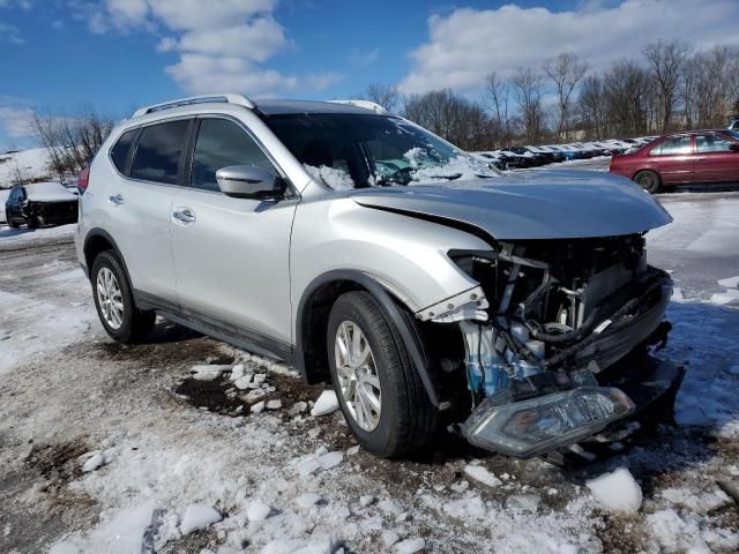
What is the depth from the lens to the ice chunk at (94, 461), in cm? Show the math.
Edges: (82, 471), (104, 455)
True size across the line of sight ~ 13.9 cm
Apparent size = sqrt((104 - 82)**2 + (471 - 455)**2) = 27 px
Focal length ~ 560 px
Distance = focal length * true size / apparent size = 560 * 13.9 / 27 = 288.3 cm
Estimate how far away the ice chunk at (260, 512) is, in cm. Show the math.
Edges: (246, 510), (271, 510)
True size across the line of sight ~ 10.4 cm
Apparent size = 271 - 246 = 25 px
Distance = focal length * true size / apparent size = 560 * 10.4 / 25 = 233.0 cm
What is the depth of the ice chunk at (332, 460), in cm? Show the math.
Edges: (320, 464), (343, 455)
True size across the line of sight ~ 12.4 cm
Apparent size = sqrt((343 - 320)**2 + (464 - 455)**2) = 25 px
Distance = focal length * true size / apparent size = 560 * 12.4 / 25 = 277.8 cm
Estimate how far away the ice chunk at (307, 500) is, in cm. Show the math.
Edges: (297, 505), (320, 495)
True size across the line of sight ~ 11.0 cm
Apparent size = sqrt((320 - 297)**2 + (505 - 495)**2) = 25 px
Distance = focal length * true size / apparent size = 560 * 11.0 / 25 = 246.4 cm
